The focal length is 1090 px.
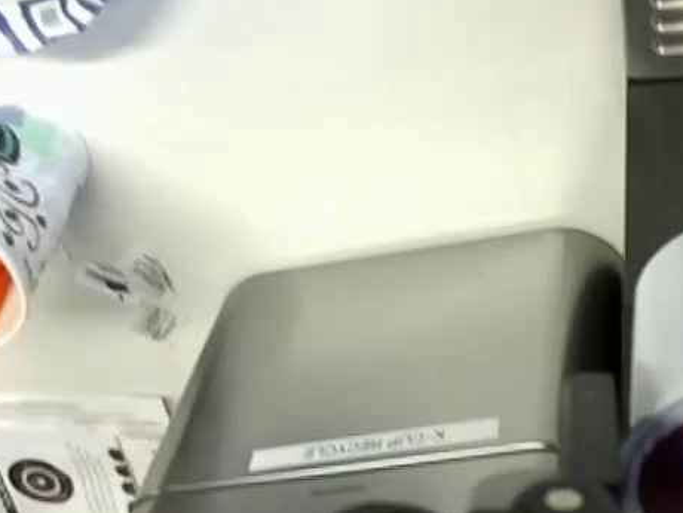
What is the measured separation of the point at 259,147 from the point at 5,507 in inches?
14.98

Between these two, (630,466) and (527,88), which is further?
(527,88)

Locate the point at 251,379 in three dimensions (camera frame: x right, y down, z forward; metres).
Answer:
(-0.044, 0.063, 0.574)

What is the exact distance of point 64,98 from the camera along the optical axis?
610 millimetres

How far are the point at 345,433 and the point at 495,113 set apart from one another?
0.589ft

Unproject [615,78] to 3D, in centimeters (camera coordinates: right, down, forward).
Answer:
(13.5, -8.9, 53.4)

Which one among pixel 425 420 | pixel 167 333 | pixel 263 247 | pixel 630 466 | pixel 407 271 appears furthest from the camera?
pixel 167 333

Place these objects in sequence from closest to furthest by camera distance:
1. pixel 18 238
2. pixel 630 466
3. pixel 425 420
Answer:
pixel 630 466 → pixel 425 420 → pixel 18 238

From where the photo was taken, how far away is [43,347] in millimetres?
729

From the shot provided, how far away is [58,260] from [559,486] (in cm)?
58.9

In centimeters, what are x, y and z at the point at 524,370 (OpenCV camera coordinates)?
(8.5, 5.3, 50.2)

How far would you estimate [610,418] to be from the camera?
14.0 cm

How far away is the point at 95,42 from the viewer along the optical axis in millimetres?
587

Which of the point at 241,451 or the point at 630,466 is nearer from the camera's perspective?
the point at 630,466

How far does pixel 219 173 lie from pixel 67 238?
0.107 metres

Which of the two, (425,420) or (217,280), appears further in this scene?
(217,280)

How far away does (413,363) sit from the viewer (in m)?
0.535

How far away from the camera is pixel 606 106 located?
1.783 ft

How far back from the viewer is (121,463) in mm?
774

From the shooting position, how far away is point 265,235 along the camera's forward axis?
638 mm

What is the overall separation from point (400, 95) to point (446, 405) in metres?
0.164

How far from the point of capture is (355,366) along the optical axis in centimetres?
54.9

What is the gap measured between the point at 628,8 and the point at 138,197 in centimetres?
29.8
